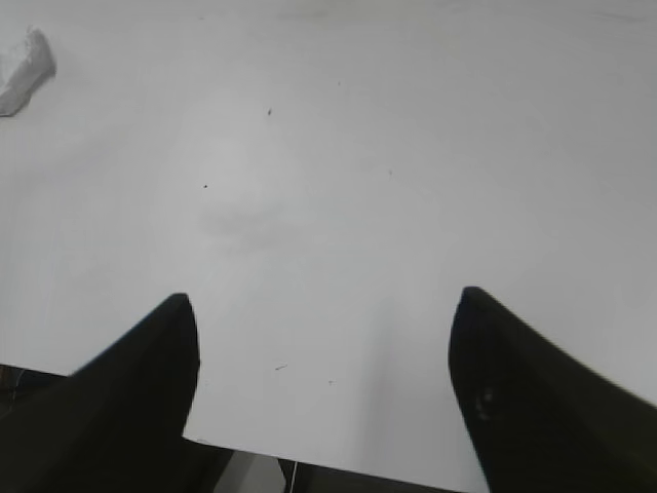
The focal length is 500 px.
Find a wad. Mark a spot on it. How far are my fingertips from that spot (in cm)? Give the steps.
Where the fingertips would meet: at (325, 333), depth ≈ 12.1 cm
Wad: at (23, 70), depth ≈ 32.5 cm
Forward = object depth − fingertip depth = 32.5 − 12.1 = 20.4 cm
Right of the fingertips ≈ -19.6 cm
Down from the fingertips ≈ -12.6 cm
Total distance = √(forward² + right² + down²) = √(20.4² + (-19.6)² + (-12.6)²) = 31.0 cm
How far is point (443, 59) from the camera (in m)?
0.34
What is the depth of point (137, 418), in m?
0.09
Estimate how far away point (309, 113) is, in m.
0.34
